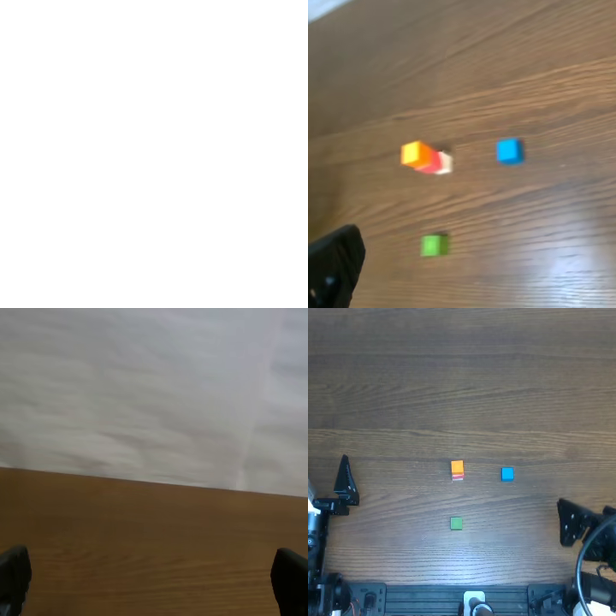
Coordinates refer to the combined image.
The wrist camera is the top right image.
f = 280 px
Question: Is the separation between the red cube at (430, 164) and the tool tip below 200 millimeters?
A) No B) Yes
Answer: A)

